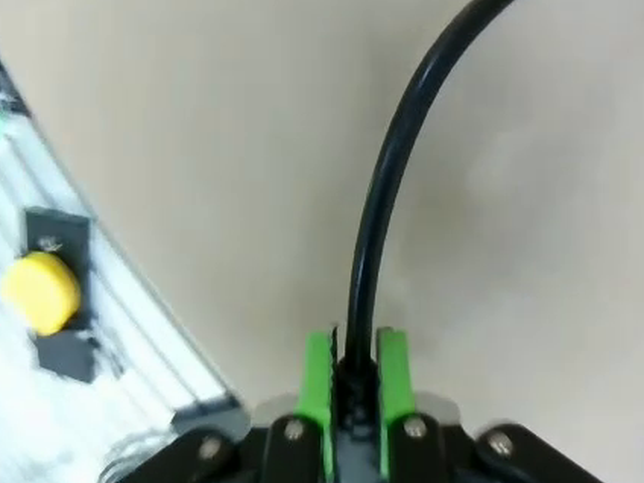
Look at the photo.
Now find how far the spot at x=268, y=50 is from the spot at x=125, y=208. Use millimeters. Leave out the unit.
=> 89
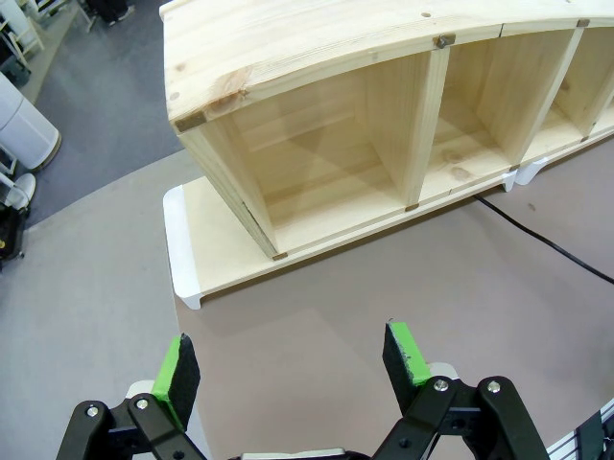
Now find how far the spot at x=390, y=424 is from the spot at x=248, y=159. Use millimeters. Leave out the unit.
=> 433
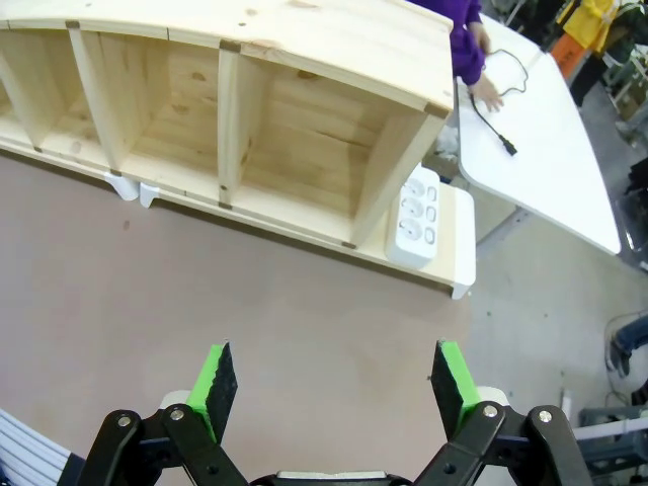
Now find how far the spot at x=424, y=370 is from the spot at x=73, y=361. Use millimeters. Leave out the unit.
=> 527
